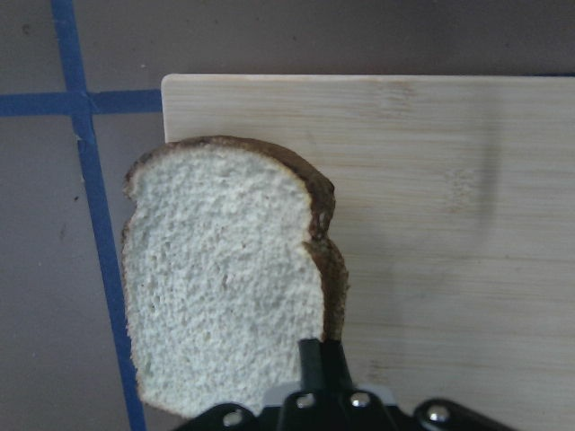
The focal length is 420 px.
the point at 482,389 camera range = 0.20 m
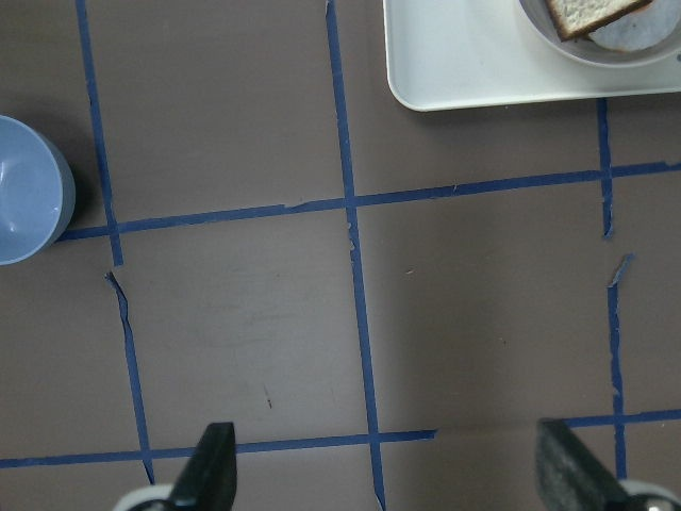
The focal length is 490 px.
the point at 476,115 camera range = 0.46 m
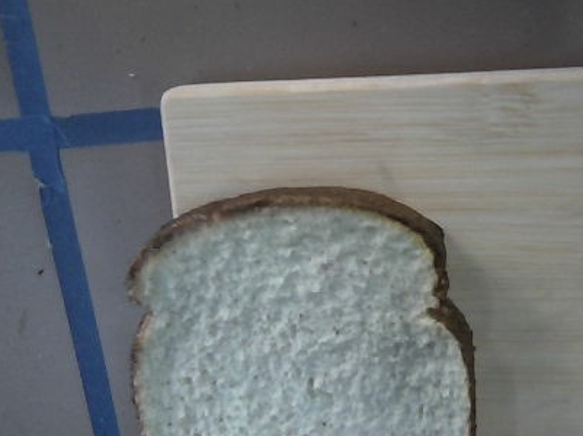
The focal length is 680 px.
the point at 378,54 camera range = 0.19 m
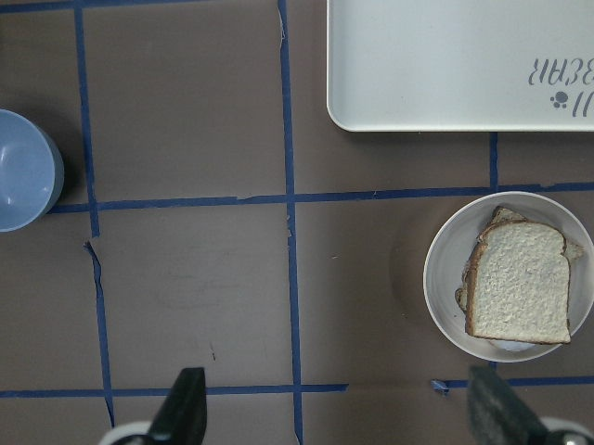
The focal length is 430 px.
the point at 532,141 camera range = 0.50 m
